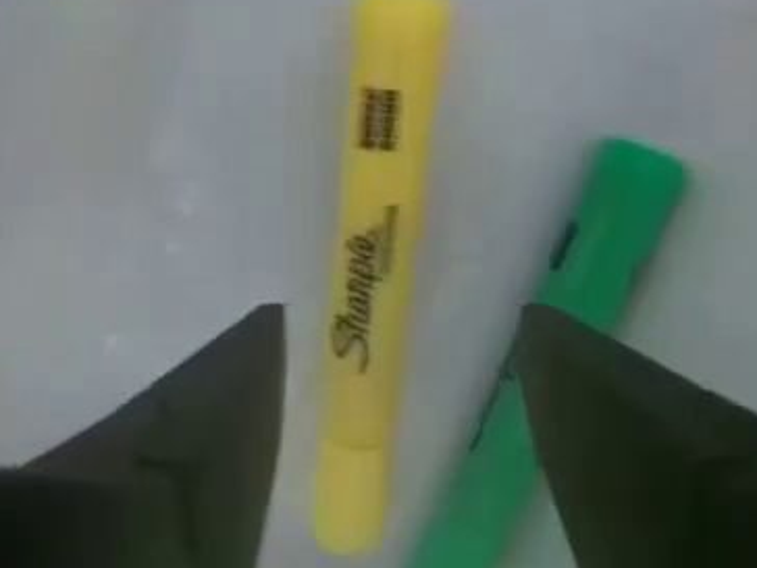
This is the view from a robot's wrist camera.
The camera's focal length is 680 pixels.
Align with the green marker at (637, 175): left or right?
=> right
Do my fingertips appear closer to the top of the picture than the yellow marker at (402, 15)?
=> no
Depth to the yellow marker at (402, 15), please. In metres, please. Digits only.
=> 0.132
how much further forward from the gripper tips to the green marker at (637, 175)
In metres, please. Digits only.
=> 0.046
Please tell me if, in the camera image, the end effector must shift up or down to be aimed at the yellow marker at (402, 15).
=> up
